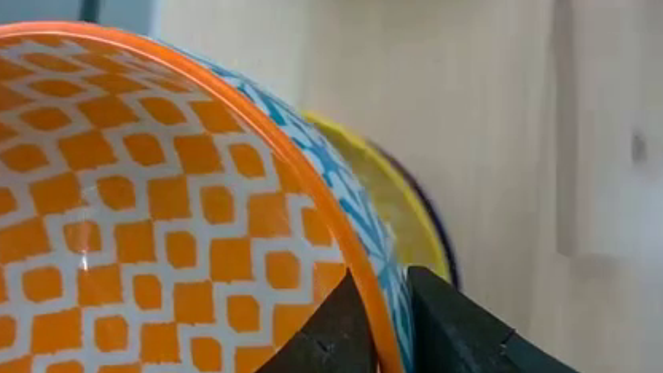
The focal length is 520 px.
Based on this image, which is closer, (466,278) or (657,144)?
(466,278)

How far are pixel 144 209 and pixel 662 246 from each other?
0.299m

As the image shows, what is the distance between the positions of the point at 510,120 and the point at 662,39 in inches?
7.45

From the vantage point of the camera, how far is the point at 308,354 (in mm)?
67

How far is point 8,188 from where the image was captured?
5.35 inches

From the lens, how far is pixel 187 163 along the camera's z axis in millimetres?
133

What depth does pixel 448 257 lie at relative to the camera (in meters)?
0.204

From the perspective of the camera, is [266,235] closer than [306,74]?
Yes

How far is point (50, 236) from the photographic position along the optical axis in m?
0.143

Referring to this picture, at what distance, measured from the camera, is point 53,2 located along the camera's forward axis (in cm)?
163.6

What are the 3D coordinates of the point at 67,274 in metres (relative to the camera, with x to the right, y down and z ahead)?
(-0.073, 0.025, 0.144)

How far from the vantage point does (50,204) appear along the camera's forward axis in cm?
14.1

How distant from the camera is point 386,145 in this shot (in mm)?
219

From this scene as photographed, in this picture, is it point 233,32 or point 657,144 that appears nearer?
point 233,32

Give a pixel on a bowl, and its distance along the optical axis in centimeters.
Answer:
[69, 241], 14.4 centimeters

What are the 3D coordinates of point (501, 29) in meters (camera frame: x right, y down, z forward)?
(0.068, -0.063, 0.208)

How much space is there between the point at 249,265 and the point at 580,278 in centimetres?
25.5

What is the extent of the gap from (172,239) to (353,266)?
78 millimetres
